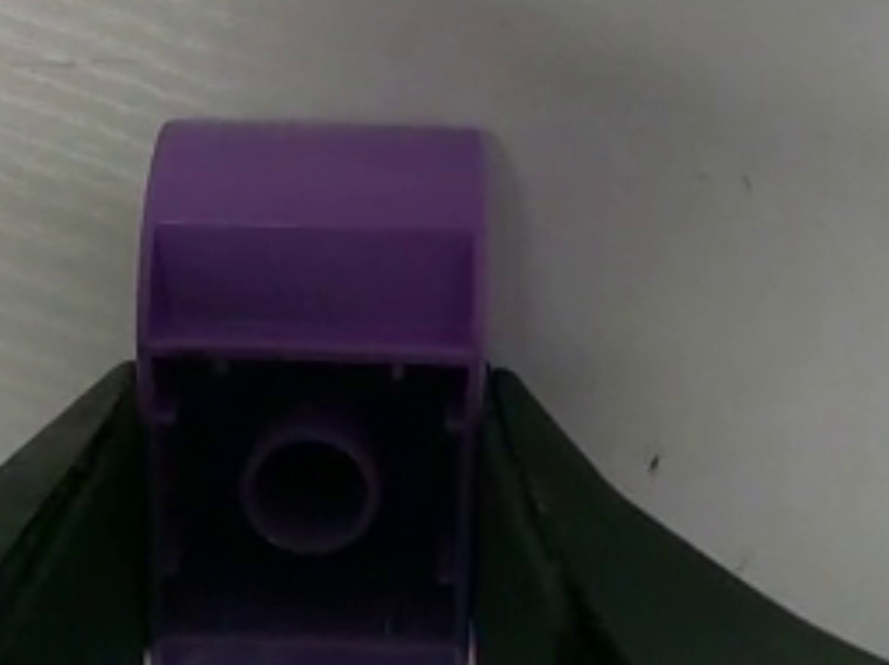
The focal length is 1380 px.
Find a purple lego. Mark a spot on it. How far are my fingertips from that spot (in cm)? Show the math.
Where the fingertips would meet: pixel (317, 401), depth: about 14.9 cm
Purple lego: pixel (309, 246), depth: about 12.5 cm
Forward = object depth - fingertip depth = 12.5 - 14.9 = -2.4 cm
Right of the fingertips: about 0.0 cm
Down from the fingertips: about -1.7 cm
Distance = sqrt(forward^2 + right^2 + down^2) = sqrt((-2.4)^2 + 0.0^2 + (-1.7)^2) = 2.9 cm
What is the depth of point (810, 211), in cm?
14.1
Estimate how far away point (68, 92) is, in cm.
14.0
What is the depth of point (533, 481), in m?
0.109
